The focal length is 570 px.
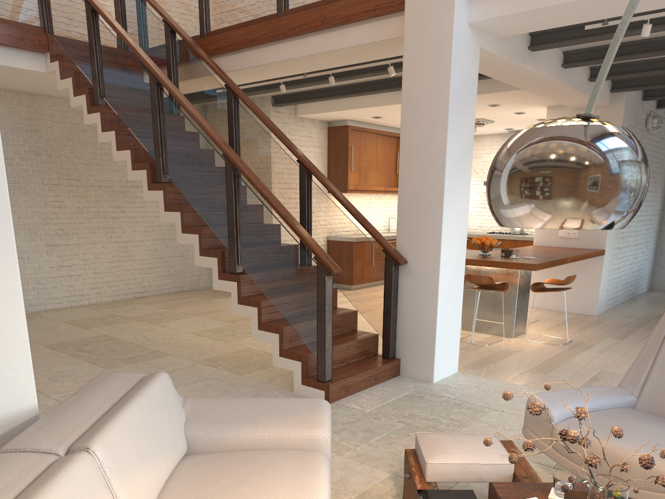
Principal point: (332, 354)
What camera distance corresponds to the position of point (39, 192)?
7.70m

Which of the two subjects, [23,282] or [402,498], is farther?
[23,282]

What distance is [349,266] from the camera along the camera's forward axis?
523cm

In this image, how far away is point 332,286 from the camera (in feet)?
14.1

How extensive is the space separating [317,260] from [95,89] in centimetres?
334

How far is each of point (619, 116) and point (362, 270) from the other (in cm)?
465

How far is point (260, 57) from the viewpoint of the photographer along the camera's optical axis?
18.9ft

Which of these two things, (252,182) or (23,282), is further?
(23,282)

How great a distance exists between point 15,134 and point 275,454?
6.97 m

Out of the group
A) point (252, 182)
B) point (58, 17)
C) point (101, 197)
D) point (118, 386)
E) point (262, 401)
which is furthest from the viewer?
point (101, 197)

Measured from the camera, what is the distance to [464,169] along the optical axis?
472cm

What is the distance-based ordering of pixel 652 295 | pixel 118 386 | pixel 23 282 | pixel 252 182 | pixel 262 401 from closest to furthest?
pixel 118 386 < pixel 262 401 < pixel 252 182 < pixel 23 282 < pixel 652 295

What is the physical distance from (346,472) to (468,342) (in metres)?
3.46

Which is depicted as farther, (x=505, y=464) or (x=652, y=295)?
(x=652, y=295)

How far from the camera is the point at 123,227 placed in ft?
28.5

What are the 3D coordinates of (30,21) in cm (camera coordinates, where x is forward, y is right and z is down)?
(598, -319, -353)

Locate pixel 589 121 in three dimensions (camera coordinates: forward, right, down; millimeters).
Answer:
(1097, 499, -453)

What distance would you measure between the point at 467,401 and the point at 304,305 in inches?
59.6

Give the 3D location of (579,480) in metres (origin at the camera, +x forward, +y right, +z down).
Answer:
(3.26, 1.42, 0.72)

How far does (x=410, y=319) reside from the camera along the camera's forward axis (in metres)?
4.99

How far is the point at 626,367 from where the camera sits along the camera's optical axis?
549cm

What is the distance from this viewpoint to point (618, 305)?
8.75m

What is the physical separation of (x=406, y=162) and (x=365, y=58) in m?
1.50
